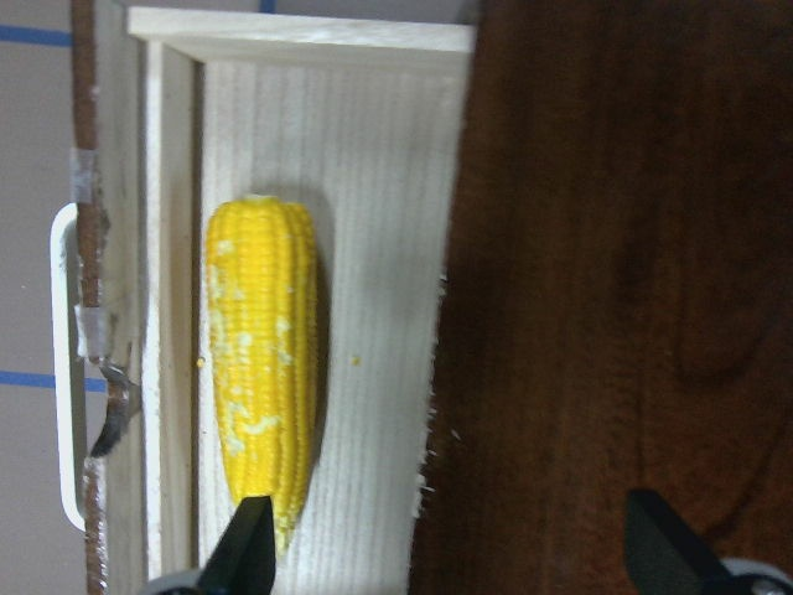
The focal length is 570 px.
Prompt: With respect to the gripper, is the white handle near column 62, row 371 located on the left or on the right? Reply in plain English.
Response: Easy: left.

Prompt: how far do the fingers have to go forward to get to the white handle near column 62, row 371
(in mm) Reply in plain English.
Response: Roughly 117mm.

